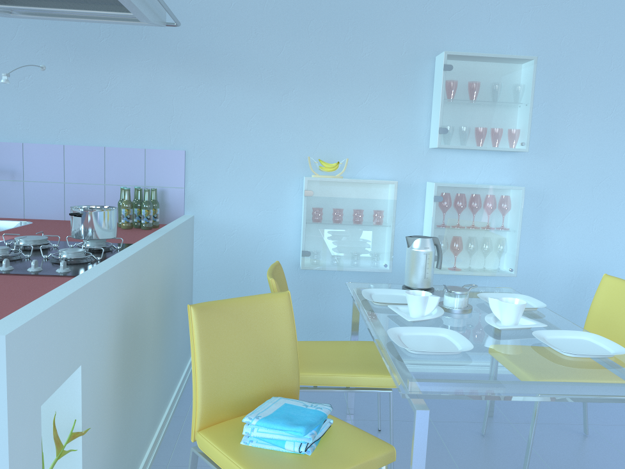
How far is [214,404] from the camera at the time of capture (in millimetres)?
1553

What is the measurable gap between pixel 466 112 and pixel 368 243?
0.78 m

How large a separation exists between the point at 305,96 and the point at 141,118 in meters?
0.81

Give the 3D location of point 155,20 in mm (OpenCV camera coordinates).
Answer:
(-545, -742, 1967)

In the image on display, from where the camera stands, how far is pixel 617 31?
2857 millimetres

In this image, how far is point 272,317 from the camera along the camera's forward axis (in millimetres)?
1696

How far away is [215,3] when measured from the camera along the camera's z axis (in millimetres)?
2741

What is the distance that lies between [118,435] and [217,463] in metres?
0.36

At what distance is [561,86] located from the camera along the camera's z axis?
2879 mm

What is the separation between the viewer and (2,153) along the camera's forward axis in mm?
2769

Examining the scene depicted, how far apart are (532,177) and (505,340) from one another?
1471 millimetres

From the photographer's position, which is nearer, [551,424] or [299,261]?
[551,424]

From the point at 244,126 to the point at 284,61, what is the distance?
0.37 metres

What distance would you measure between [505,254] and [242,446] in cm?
184

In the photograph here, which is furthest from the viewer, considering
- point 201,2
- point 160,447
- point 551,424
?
point 201,2

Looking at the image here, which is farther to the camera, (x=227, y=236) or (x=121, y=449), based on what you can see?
(x=227, y=236)

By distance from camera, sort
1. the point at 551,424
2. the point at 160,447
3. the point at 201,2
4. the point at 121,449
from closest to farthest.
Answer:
the point at 121,449
the point at 160,447
the point at 551,424
the point at 201,2

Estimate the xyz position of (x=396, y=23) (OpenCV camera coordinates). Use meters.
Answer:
(0.41, -1.04, 2.80)

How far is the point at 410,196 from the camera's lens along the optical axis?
2915mm

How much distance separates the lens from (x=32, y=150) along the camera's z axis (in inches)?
109

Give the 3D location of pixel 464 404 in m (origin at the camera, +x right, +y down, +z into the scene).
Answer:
(0.71, 0.80, 2.66)

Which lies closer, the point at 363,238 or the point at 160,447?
the point at 160,447

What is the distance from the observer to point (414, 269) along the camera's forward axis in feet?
7.52
